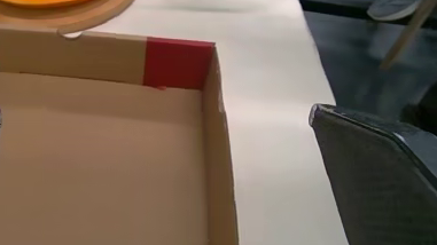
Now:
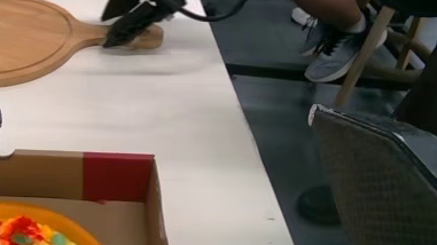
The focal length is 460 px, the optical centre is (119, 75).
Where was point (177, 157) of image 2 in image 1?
[235, 54]
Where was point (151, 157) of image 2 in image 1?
[213, 44]
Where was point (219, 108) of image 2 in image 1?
[280, 13]
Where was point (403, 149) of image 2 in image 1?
on the gripper
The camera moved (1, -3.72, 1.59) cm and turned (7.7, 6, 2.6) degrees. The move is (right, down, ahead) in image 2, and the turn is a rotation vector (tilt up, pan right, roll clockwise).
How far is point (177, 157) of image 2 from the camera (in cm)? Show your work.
Same point in image 1: (235, 54)
Lens distortion: small
With the camera's turn undone = (235, 54) rotated by (-7.7, -6, -2.6) degrees = (185, 112)
Parallax in y = 112 − 157 = -45 px
Pixels from centre = 112 − 75 = 37 px
Depth = (focal length × move down − pixels from centre × move ahead) ÷ parallax = (460 × (-3.72) − 37 × 1.59) ÷ (-45) = (-1711.2 − 58.83) ÷ (-45) = -1770.03 ÷ (-45) = 39.3 cm
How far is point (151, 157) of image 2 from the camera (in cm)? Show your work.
Same point in image 1: (213, 44)
Lens distortion: small
With the camera's turn undone = (213, 44) rotated by (-7.7, -6, -2.6) degrees = (164, 103)
Parallax in y = 103 − 157 = -54 px
Pixels from centre = 103 − 75 = 28 px
Depth = (focal length × move down − pixels from centre × move ahead) ÷ parallax = (460 × (-3.72) − 28 × 1.59) ÷ (-54) = (-1711.2 − 44.52) ÷ (-54) = -1755.72 ÷ (-54) = 32.5 cm
